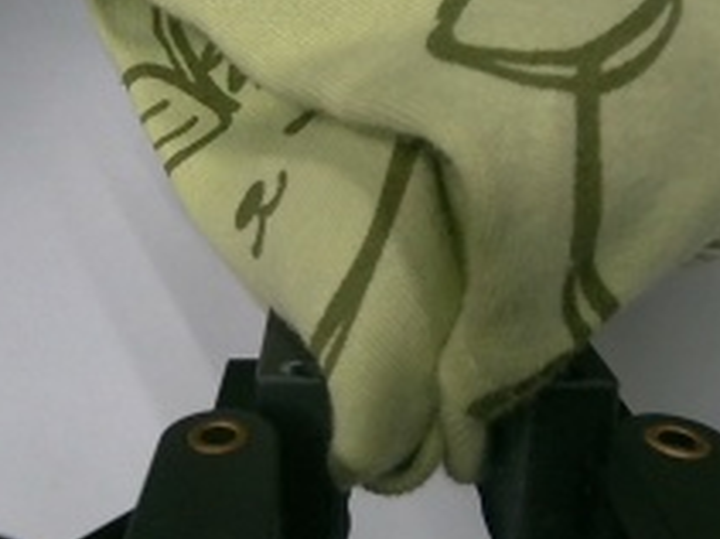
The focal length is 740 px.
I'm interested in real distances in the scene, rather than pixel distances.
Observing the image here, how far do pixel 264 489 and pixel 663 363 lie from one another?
127mm

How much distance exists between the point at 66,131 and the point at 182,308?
0.072m

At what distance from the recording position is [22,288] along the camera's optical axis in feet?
0.658

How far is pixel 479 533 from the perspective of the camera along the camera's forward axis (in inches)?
6.32

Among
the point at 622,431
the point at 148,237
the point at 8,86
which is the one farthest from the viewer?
the point at 8,86

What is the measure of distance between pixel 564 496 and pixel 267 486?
0.108 ft

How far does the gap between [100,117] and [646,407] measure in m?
0.167

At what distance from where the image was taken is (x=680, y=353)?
16.7 cm

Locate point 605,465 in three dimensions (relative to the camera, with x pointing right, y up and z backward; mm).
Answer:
(25, -20, -77)

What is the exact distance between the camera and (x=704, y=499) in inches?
2.58

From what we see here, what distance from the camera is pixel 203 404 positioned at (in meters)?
0.180

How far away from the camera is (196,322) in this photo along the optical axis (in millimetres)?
188

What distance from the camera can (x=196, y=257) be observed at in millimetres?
195

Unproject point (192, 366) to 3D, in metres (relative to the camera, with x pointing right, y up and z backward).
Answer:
(-0.042, -0.024, -0.184)

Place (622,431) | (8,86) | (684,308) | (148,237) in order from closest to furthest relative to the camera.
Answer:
(622,431) → (684,308) → (148,237) → (8,86)

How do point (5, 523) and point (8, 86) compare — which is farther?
point (8, 86)

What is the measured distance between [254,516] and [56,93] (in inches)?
7.77

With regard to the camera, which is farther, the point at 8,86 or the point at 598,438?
the point at 8,86

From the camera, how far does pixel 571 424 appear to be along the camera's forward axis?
0.077 meters

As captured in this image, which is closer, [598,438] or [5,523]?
[598,438]

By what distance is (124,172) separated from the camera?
20.8cm

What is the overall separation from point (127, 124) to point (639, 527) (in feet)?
0.611

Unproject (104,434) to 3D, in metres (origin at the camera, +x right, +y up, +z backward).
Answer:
(-0.064, -0.041, -0.182)
